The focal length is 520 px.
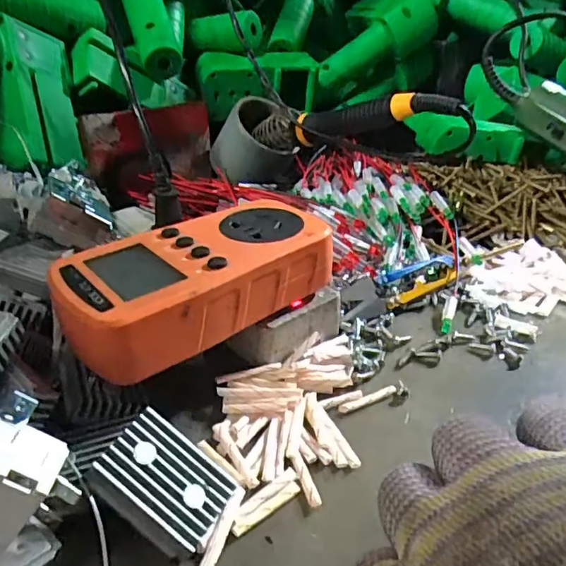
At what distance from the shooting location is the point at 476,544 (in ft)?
0.396

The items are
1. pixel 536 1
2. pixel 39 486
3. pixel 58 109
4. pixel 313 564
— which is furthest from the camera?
pixel 536 1

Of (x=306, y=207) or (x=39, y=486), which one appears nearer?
(x=39, y=486)

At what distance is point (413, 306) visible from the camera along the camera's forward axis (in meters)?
0.320

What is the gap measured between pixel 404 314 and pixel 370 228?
65mm

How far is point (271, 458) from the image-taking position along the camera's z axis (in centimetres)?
21.3

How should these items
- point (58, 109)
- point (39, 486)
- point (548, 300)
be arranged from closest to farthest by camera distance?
1. point (39, 486)
2. point (548, 300)
3. point (58, 109)

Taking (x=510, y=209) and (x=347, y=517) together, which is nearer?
(x=347, y=517)

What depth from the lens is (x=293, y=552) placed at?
180 mm

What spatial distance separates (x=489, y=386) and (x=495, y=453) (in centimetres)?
13.2

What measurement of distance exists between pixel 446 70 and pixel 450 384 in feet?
1.451

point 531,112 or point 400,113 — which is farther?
point 531,112

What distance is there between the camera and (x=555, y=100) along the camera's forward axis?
0.395m

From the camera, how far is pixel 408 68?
563 mm

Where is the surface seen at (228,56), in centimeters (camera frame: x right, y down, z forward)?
(-5.1, -21.3, 48.4)

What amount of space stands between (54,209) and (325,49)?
0.430 m

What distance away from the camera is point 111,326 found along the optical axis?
190 mm

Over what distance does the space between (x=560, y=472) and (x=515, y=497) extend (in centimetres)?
1.3

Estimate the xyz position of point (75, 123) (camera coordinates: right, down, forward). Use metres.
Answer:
(-0.153, -0.118, 0.381)

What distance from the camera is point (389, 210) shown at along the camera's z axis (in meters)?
0.356

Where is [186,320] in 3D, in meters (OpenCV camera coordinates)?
(-0.039, 0.015, 0.208)

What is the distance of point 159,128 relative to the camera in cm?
42.8

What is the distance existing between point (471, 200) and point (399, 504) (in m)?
0.321
